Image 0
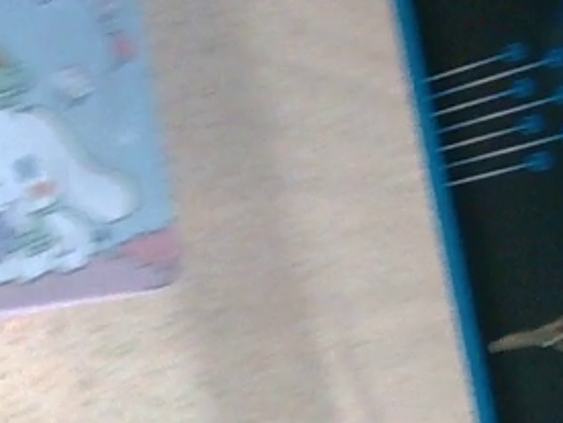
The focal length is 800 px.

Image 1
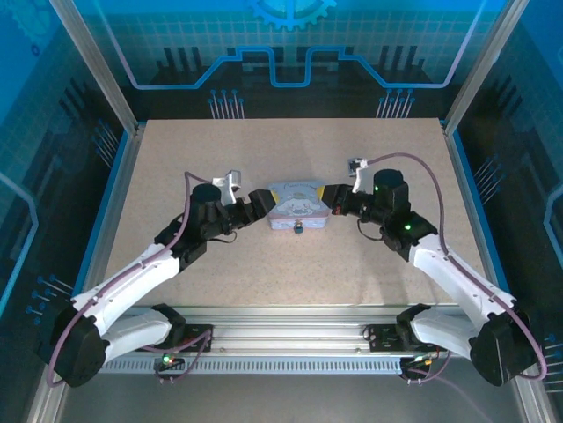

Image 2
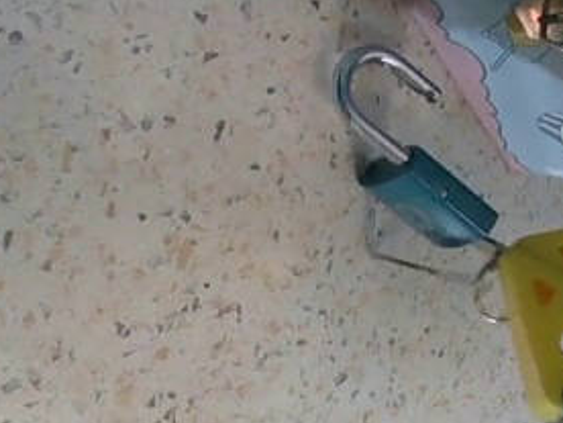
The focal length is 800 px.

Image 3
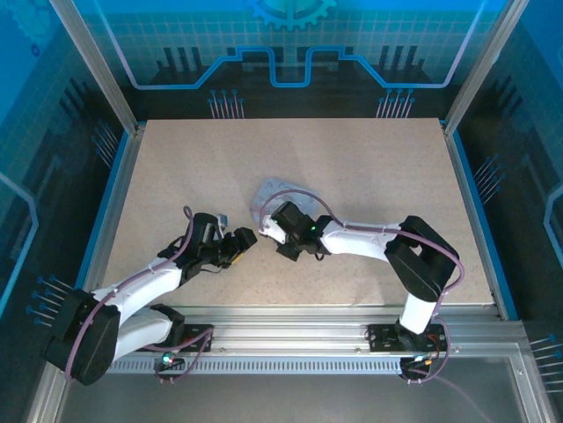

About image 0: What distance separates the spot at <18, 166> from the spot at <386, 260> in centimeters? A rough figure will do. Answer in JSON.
{"result_cm": 41}
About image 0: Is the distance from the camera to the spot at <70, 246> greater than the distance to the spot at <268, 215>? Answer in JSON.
{"result": false}
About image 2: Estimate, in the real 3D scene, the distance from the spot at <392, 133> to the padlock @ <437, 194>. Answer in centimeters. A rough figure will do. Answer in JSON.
{"result_cm": 3}
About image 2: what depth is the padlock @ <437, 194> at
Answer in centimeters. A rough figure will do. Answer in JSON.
{"result_cm": 17}
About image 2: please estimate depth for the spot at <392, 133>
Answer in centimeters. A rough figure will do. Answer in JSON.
{"result_cm": 19}
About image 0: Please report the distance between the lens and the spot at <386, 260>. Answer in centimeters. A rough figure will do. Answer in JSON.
{"result_cm": 63}
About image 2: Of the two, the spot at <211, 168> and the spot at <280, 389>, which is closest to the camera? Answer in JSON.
{"result": "spot at <211, 168>"}
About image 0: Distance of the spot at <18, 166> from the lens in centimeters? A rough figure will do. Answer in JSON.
{"result_cm": 26}
